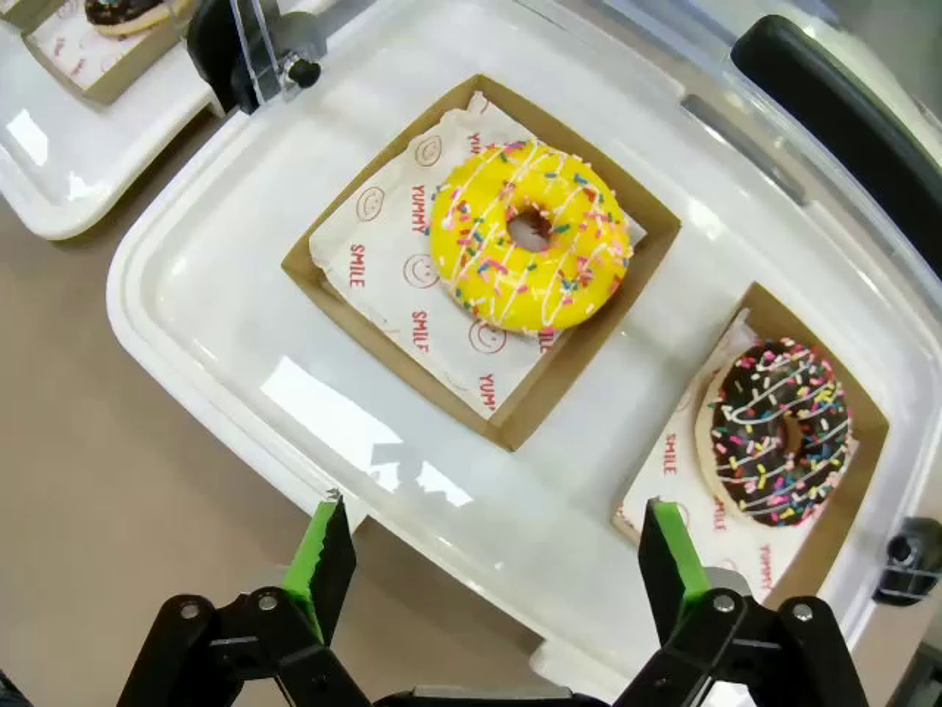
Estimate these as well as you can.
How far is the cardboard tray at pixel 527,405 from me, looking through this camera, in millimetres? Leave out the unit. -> 245
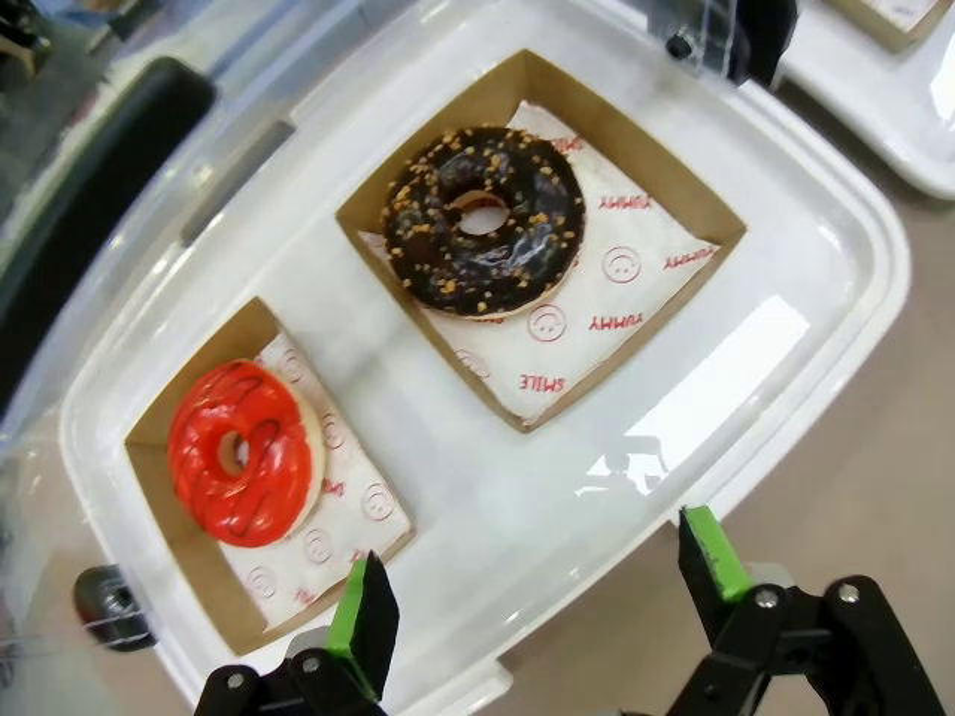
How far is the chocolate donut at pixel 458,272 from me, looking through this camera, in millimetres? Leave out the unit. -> 230
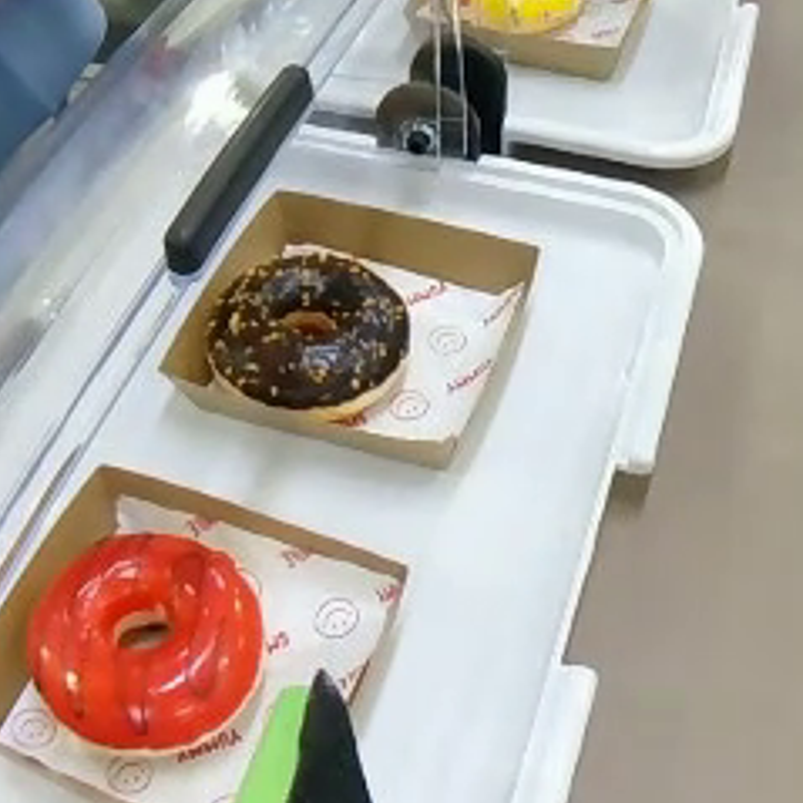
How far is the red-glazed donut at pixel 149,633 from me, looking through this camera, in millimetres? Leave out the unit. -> 448
